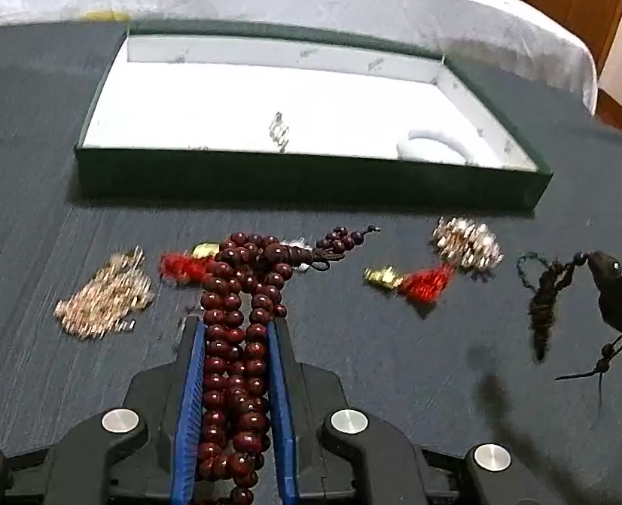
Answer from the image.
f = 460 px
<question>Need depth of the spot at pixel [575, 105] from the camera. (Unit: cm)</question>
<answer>The camera is 59.9 cm from the spot at pixel [575, 105].</answer>
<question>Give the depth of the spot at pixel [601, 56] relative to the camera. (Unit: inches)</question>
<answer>88.0 in from the camera.</answer>
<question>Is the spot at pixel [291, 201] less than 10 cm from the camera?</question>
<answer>Nope.</answer>
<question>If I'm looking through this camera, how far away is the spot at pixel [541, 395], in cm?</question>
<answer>Around 21.5 cm.</answer>
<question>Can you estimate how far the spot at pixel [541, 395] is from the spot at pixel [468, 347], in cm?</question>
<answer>Around 5.0 cm.</answer>
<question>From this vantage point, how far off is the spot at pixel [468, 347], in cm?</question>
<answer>That's 23.0 cm.</answer>
